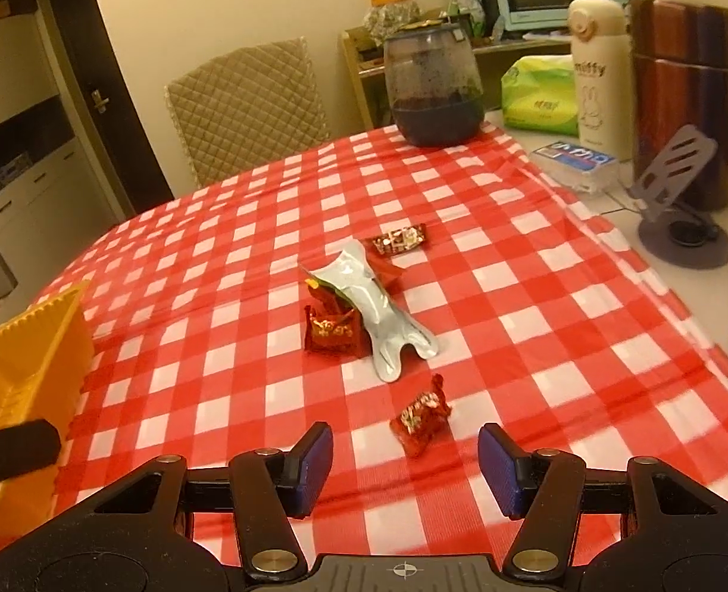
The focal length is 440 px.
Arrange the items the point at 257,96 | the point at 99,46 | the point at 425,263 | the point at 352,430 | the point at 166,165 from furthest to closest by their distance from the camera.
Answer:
the point at 99,46
the point at 166,165
the point at 257,96
the point at 425,263
the point at 352,430

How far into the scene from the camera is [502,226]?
0.37m

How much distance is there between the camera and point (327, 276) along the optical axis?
1.028 ft

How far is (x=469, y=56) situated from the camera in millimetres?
505

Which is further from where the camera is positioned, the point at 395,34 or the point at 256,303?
the point at 395,34

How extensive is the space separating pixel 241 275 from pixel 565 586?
1.362 feet

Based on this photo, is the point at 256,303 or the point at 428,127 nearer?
the point at 256,303

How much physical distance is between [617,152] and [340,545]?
0.47 metres

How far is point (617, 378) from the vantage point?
0.734 feet

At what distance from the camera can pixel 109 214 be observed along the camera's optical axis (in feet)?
9.76

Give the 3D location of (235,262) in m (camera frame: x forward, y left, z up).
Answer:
(0.459, 0.137, 0.036)

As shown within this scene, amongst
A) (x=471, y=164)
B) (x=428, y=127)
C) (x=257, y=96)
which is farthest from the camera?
(x=257, y=96)

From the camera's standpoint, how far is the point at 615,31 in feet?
1.13

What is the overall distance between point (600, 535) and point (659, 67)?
36.5 centimetres

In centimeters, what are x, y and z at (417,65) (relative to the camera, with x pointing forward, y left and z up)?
(50.8, -6.2, 29.3)

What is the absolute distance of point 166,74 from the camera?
1277 millimetres

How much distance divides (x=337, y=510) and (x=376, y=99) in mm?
1078

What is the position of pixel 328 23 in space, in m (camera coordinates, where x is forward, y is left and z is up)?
(1.235, 0.132, 0.875)

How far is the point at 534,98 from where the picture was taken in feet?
1.74

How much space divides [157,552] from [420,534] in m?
0.17

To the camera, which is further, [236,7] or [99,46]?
[99,46]

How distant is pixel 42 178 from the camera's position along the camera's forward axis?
221.9 cm

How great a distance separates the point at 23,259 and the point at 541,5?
8.805ft
